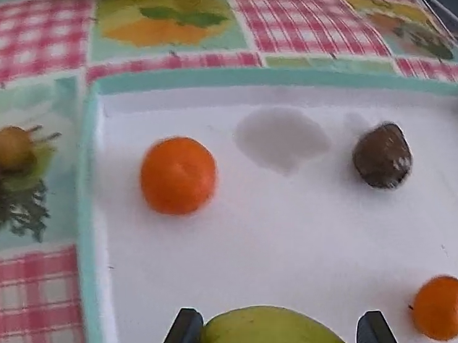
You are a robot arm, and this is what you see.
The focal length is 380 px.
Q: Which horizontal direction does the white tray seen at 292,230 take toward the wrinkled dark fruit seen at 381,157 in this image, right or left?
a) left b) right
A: b)
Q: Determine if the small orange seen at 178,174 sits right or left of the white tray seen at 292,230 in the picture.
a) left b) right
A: a)
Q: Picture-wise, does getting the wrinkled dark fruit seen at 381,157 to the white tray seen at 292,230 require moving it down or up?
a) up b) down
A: b)
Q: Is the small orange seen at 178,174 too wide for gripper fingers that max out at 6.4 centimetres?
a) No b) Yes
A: a)
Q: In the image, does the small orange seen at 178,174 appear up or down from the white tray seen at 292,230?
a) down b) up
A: b)
